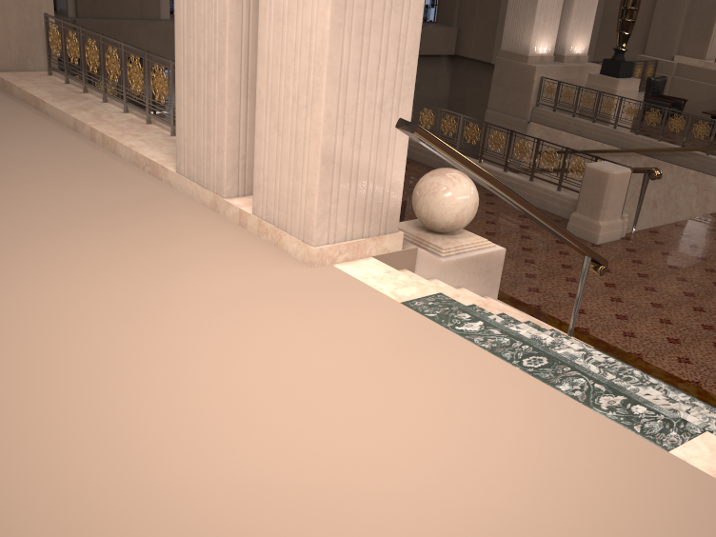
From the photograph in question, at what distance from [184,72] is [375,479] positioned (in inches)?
151

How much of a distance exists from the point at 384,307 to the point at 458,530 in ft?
6.48

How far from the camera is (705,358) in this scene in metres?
6.80

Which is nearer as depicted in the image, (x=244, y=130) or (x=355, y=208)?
(x=355, y=208)

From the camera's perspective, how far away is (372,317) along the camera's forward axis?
15.2ft

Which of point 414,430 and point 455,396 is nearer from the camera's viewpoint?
point 414,430

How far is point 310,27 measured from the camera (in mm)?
4891

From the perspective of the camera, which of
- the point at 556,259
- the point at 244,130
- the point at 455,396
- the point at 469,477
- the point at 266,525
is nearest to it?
the point at 266,525

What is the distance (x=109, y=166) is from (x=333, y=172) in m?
2.54

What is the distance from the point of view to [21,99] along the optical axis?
8.71m

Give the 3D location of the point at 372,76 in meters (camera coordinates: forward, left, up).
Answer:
(5.07, -0.09, 1.11)

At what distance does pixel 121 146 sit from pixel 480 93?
17721 millimetres

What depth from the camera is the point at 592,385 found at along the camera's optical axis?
4.11 m

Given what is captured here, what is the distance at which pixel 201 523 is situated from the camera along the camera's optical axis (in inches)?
113

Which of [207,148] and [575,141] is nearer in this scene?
[207,148]

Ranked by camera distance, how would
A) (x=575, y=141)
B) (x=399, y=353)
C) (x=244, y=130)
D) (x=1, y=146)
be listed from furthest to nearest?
(x=575, y=141) → (x=1, y=146) → (x=244, y=130) → (x=399, y=353)

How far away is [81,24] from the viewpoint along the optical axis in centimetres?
1682

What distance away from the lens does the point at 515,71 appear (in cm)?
1575

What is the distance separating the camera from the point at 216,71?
18.9 ft

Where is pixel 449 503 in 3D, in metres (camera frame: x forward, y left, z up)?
(3.10, -0.35, -0.89)

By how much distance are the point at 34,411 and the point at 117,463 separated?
1.72ft

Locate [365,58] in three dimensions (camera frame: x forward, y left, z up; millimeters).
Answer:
(4987, -44, 1196)

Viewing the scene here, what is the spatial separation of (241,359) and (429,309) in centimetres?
125
